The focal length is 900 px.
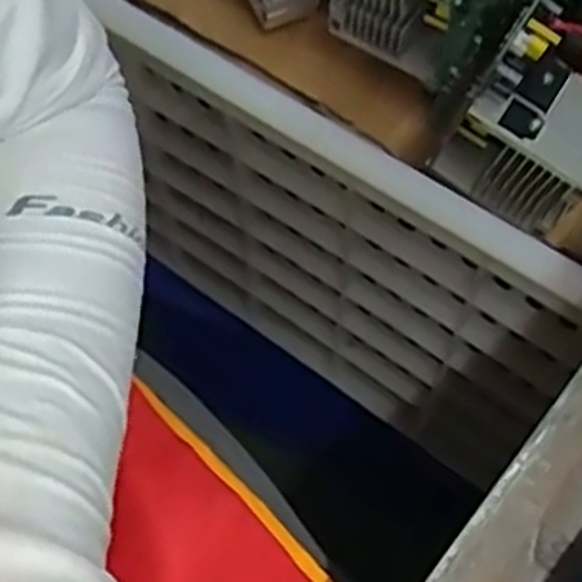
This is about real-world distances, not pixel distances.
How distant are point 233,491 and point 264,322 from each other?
0.33 metres

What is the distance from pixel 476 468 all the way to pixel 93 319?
1.488ft

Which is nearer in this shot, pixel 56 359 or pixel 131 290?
pixel 56 359

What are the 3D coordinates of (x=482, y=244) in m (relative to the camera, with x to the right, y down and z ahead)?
(0.095, -0.023, 0.442)

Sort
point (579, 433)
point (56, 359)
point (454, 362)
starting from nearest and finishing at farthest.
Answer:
point (56, 359) < point (579, 433) < point (454, 362)

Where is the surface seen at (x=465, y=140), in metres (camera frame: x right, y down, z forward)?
(0.091, -0.078, 0.463)

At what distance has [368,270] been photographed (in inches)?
22.76

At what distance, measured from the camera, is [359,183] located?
1.549ft

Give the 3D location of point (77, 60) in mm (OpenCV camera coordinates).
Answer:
(-76, -82, 322)

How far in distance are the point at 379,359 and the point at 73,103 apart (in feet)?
1.30

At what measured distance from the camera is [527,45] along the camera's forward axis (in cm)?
39.1

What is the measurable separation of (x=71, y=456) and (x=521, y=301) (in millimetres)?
302

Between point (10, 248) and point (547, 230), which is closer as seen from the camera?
point (10, 248)

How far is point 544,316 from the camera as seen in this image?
49.2 centimetres

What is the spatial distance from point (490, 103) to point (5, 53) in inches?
8.72

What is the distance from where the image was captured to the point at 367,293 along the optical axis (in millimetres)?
612

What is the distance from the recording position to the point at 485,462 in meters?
0.66

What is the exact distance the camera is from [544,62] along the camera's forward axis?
0.41 m

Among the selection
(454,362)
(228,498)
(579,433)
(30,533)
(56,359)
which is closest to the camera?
(30,533)

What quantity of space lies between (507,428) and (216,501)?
240 millimetres

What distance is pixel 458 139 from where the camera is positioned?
46.7cm

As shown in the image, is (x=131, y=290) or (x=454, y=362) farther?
(x=454, y=362)

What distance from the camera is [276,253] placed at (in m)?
0.66
